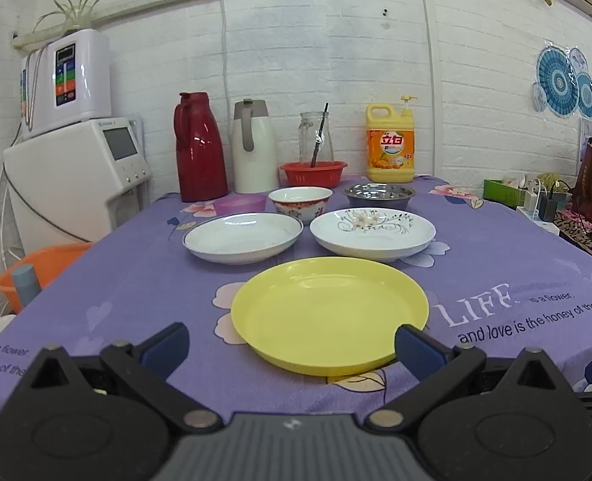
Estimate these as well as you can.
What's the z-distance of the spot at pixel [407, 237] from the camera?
Roughly 45.4 centimeters
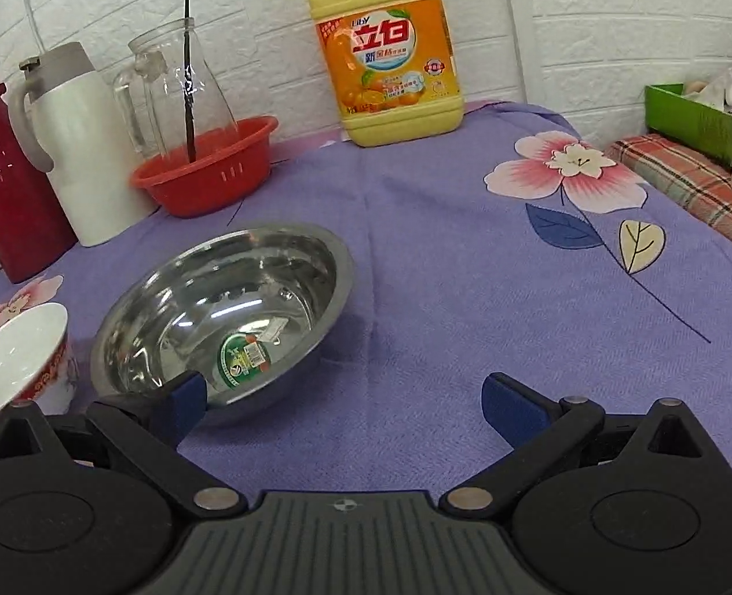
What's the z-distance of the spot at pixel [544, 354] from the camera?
Roughly 18.4 centimeters
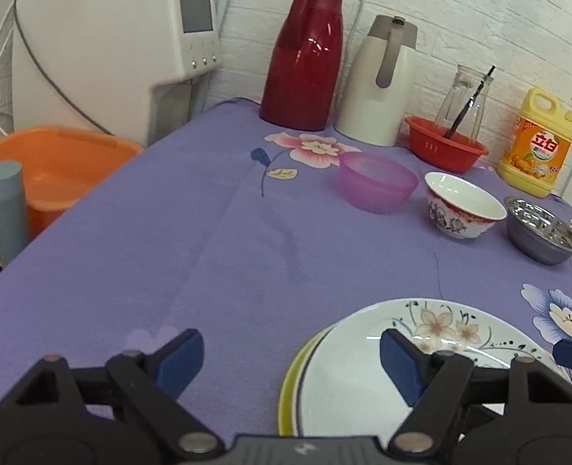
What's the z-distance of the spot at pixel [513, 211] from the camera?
Roughly 45.8 centimeters
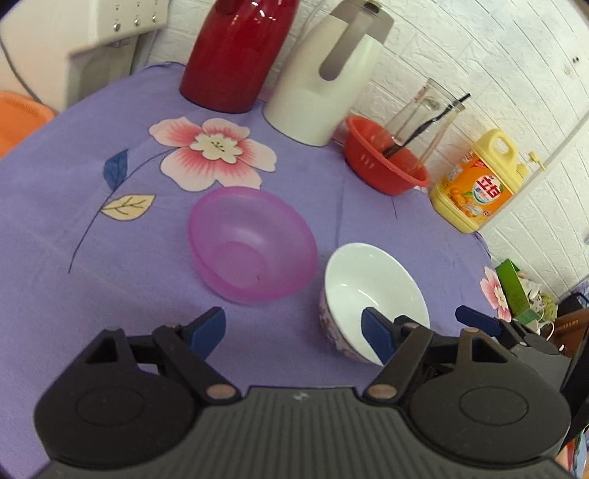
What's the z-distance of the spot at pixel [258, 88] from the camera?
Roughly 38.9 centimeters
